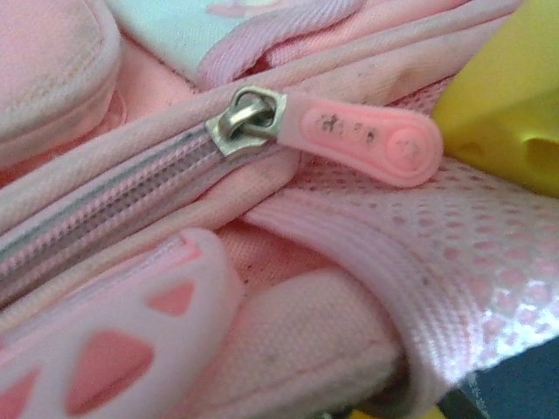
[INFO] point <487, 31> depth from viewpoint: 106 mm
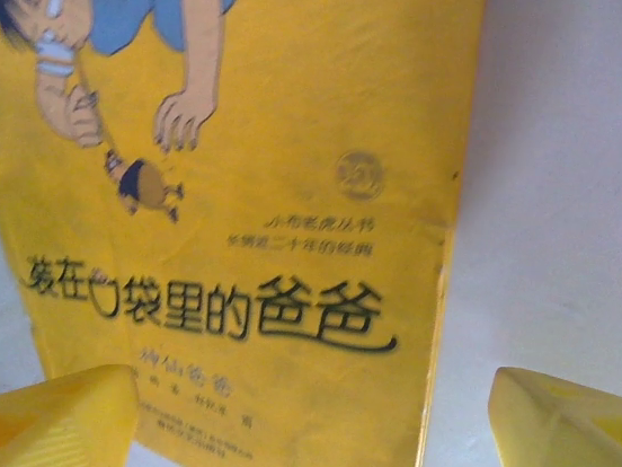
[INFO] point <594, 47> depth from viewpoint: 72 mm
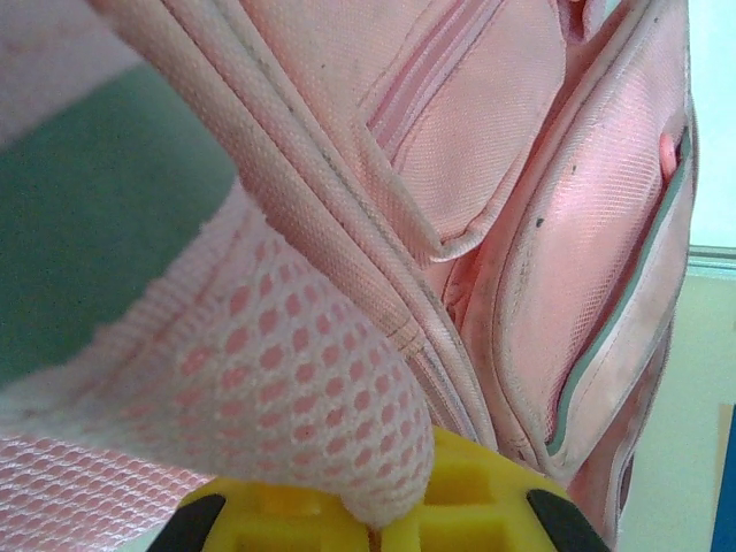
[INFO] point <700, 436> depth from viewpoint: 645 mm
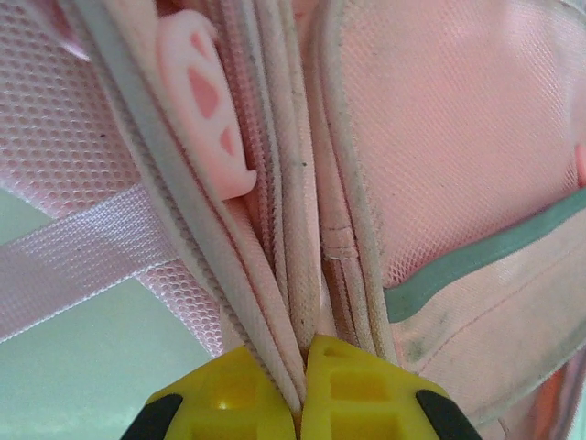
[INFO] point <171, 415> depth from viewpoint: 57 mm
